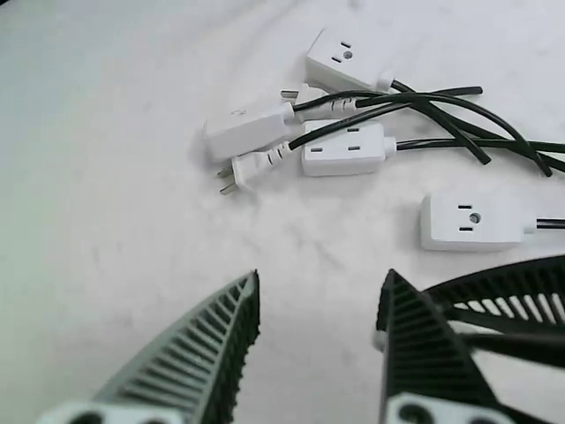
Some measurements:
- the spot at pixel (272,84) depth estimate: 27 cm.
- the spot at pixel (165,393) depth from viewpoint: 8 cm.
- camera-to-spot at pixel (447,374) distance: 8 cm.
- depth at the spot at pixel (74,295): 25 cm.
- direct distance the spot at pixel (165,393)–the spot at pixel (272,84): 23 cm.
